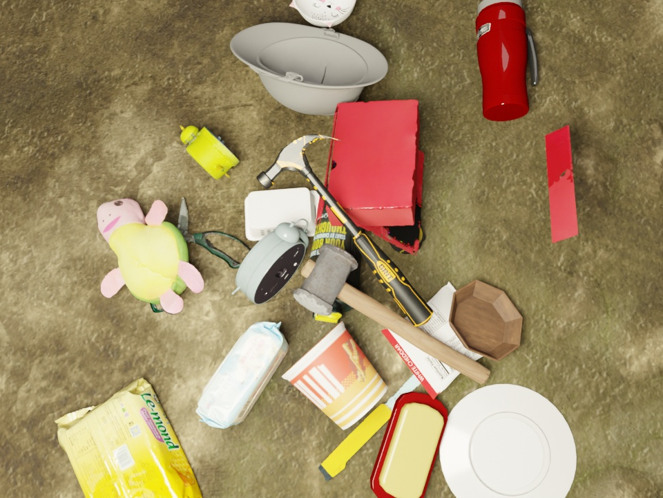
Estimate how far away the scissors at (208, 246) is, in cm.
107.1
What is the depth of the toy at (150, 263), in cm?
102.6
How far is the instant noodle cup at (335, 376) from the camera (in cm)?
96.7
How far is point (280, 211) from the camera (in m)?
1.038
